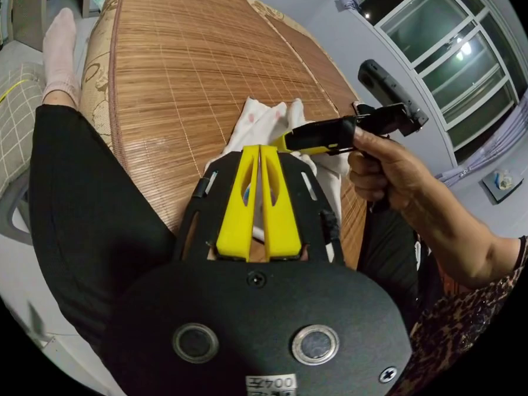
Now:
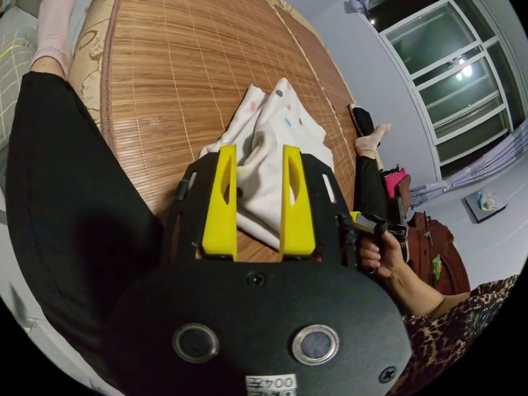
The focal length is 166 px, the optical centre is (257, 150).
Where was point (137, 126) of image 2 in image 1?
[145, 146]
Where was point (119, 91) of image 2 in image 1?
[127, 116]
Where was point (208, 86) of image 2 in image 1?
[207, 104]
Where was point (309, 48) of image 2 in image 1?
[305, 52]
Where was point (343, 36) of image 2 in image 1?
[339, 35]
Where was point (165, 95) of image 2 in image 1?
[168, 116]
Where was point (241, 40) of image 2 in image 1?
[235, 56]
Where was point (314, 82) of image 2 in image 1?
[314, 86]
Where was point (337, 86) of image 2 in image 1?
[338, 86]
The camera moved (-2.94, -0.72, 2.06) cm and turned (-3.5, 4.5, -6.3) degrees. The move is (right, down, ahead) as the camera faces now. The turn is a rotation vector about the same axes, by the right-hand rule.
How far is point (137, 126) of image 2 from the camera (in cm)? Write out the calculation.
Match in image 1: (145, 146)
Lens distortion: too large to triangulate
Estimated depth: about 24.0 cm
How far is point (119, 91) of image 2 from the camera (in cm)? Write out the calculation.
Match in image 1: (127, 116)
Lens distortion: too large to triangulate
Estimated depth: about 22.7 cm
